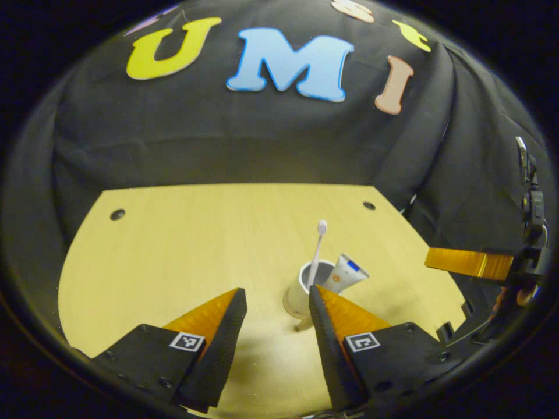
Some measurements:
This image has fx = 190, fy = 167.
Question: How far is point (x=353, y=210) from point (x=319, y=319)? In cm, please.
Answer: 61.2 cm

Question: Where along the depth axis is the desktop at pixel (x=181, y=244), counting from the camera? In cm, please.
Answer: 41.3 cm

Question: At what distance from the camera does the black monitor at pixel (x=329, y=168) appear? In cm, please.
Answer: black monitor not visible

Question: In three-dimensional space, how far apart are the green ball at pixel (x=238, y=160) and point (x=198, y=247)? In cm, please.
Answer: can't see any green ball

